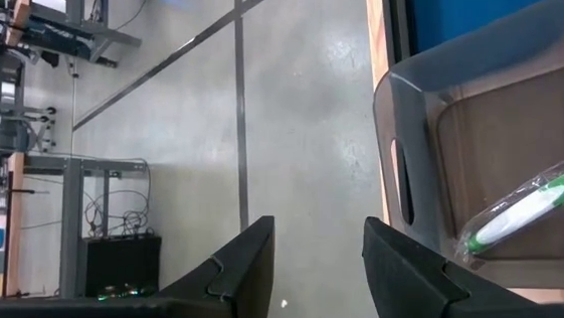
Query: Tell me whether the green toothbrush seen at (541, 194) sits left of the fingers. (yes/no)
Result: no
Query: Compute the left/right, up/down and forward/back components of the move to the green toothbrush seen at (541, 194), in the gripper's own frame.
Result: right 143 mm, down 24 mm, forward 90 mm
